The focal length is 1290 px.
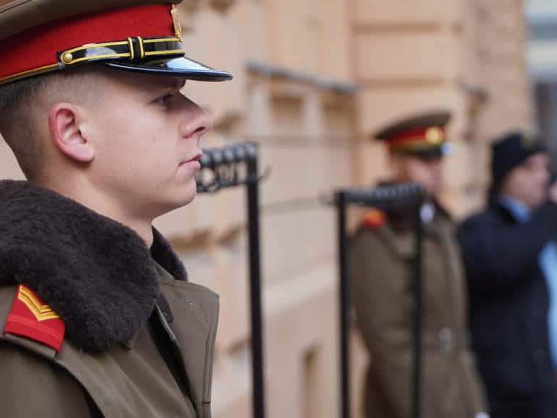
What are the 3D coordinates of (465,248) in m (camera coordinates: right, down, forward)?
(0.85, 0.18, 5.93)

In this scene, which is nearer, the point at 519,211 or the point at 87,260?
the point at 87,260

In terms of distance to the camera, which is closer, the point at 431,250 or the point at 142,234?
the point at 142,234

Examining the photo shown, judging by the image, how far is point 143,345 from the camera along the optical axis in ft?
6.25

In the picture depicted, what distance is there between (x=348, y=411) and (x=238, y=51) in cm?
182

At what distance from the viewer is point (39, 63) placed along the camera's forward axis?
1873mm

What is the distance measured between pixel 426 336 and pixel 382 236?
1.62ft

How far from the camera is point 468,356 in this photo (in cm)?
572

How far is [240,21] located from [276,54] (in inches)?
64.7

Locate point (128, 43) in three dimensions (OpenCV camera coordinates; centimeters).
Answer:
(-22, -24, 189)

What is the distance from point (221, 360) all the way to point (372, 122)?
4457mm

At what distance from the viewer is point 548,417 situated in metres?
5.62

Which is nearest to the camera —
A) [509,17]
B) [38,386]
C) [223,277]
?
[38,386]

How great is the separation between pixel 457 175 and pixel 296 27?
2.49 meters

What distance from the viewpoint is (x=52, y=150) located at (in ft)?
6.22

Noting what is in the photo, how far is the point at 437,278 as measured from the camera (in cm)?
569

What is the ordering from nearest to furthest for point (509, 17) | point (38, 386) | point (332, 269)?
1. point (38, 386)
2. point (332, 269)
3. point (509, 17)

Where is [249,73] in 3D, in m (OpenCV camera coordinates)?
(-0.14, -0.66, 6.30)

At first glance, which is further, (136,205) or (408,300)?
(408,300)

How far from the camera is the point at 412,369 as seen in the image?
533 cm

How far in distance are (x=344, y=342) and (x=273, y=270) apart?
2640mm

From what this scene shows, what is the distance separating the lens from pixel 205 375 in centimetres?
200

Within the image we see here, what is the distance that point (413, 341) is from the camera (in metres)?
5.26
